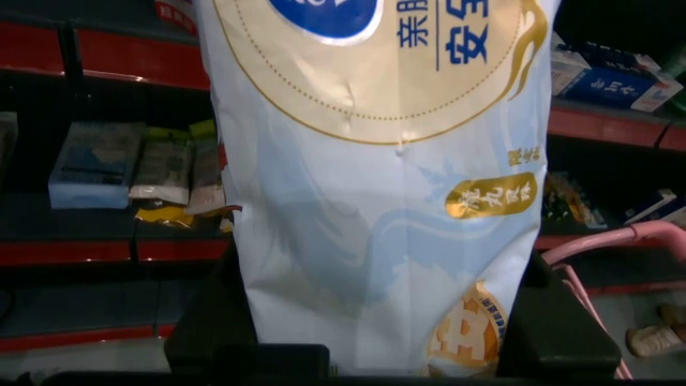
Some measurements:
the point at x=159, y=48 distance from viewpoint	34 centimeters
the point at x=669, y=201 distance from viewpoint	97 centimeters
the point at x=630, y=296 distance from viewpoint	154 centimeters
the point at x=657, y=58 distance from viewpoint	61 centimeters
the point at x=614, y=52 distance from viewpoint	56 centimeters
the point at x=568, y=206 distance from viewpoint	103 centimeters
